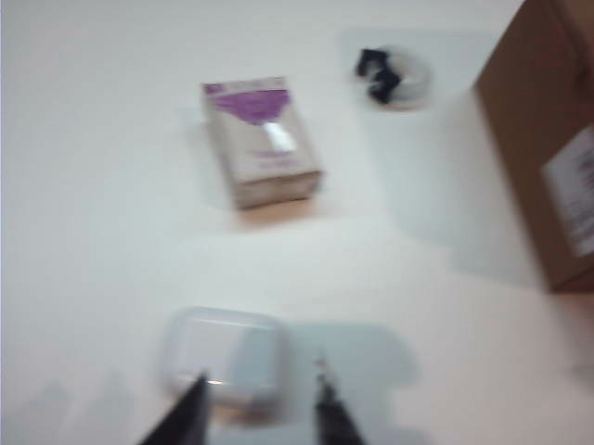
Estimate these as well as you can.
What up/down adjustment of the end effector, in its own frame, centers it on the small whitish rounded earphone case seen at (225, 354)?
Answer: The up/down move of the end effector in its own frame that lines it up with the small whitish rounded earphone case seen at (225, 354) is 6.7 cm down.
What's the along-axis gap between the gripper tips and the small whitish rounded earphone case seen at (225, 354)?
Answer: The small whitish rounded earphone case seen at (225, 354): 7.5 cm.
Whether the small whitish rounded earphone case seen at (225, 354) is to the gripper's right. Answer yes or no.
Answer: No
